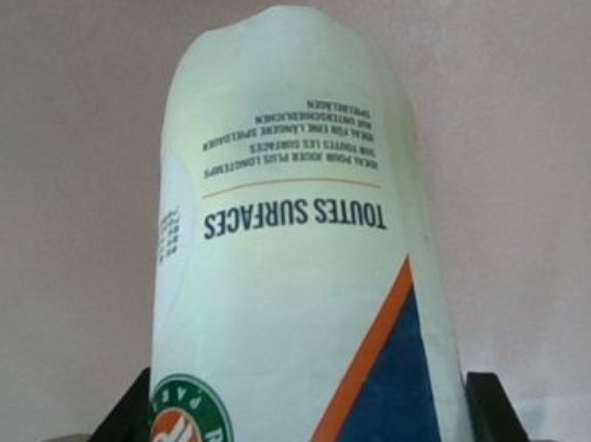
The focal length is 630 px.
distance from fingertips to the labelled can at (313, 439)	58 mm
